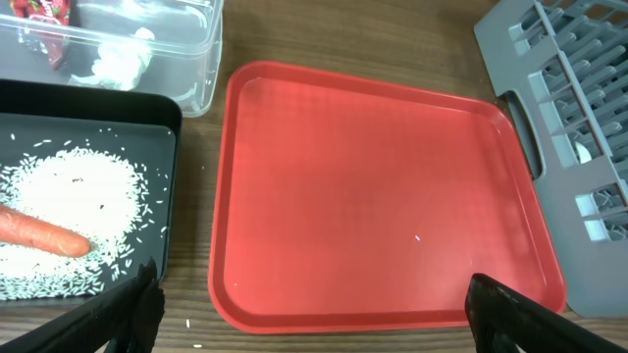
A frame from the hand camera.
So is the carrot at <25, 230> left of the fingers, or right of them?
left
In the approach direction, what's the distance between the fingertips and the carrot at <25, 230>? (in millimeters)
131 millimeters
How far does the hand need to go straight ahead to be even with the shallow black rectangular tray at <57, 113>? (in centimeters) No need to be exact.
23 centimeters
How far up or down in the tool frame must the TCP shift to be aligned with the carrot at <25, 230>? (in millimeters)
73 millimeters down
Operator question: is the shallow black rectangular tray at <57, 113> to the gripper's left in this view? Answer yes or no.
yes
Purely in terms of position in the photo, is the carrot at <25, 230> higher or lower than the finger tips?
higher
